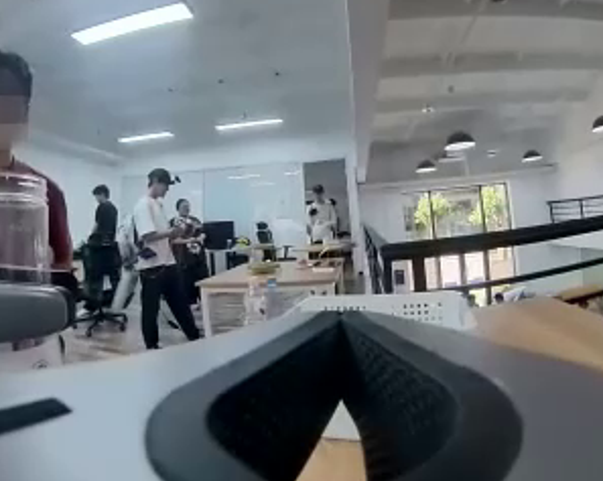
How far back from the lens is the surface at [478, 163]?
637 cm
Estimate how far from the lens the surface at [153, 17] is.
193 cm
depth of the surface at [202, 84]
481 cm
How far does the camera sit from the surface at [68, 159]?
532 cm
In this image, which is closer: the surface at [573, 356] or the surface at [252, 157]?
The surface at [573, 356]
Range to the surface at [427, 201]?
666 cm
